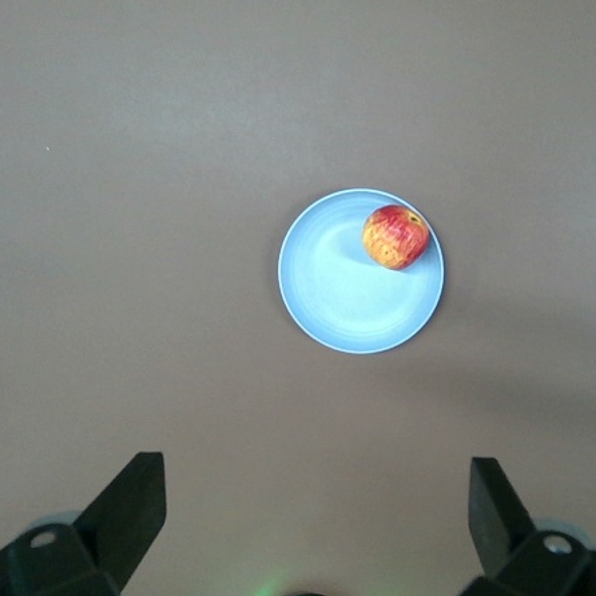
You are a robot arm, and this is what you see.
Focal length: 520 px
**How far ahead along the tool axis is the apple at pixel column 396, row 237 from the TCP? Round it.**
0.41 meters

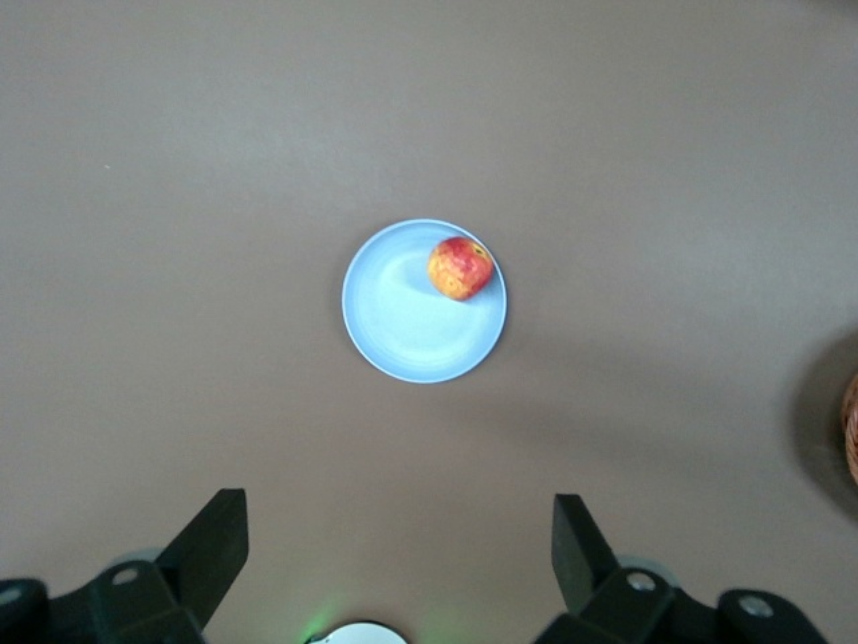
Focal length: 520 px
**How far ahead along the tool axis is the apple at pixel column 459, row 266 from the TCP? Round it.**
0.42 meters

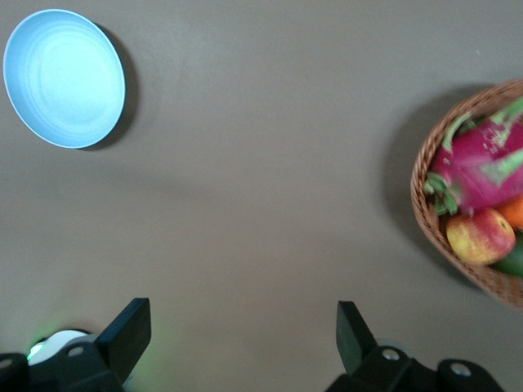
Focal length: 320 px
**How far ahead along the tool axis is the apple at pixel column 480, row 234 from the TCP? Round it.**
0.22 meters

